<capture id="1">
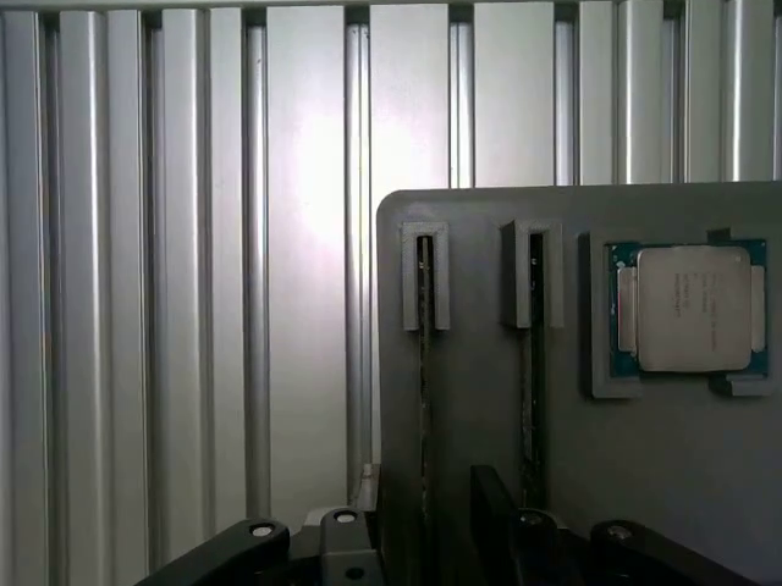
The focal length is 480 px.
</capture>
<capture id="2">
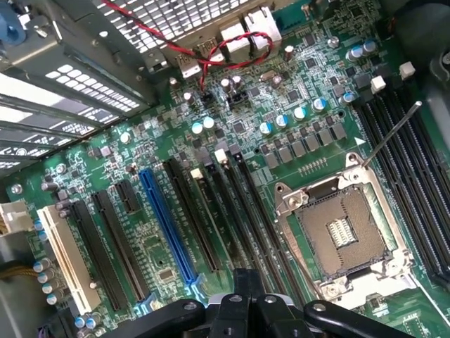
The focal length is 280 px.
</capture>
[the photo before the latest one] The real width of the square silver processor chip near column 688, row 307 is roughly 38 millimeters.
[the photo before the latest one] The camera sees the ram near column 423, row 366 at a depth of 169 millimeters.
